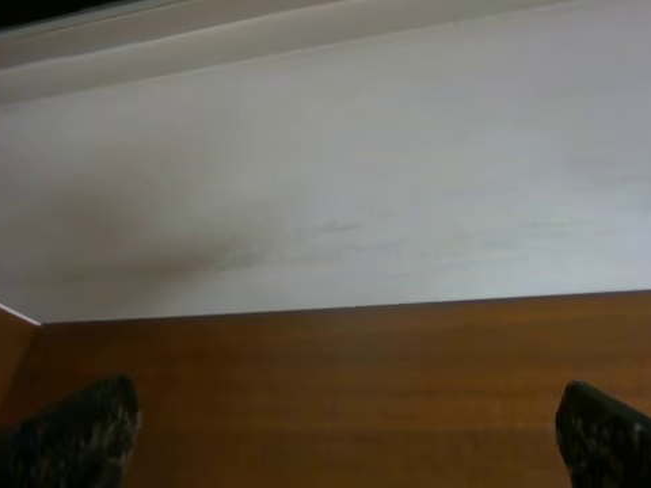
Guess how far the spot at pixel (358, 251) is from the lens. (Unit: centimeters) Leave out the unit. 46.5
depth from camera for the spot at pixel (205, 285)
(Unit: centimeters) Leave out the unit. 55.5
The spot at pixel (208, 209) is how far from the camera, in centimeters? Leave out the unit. 42.7
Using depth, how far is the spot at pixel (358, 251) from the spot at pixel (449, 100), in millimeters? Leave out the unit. 203
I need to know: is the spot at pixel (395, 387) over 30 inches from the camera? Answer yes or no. no
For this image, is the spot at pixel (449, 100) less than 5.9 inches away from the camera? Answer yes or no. no
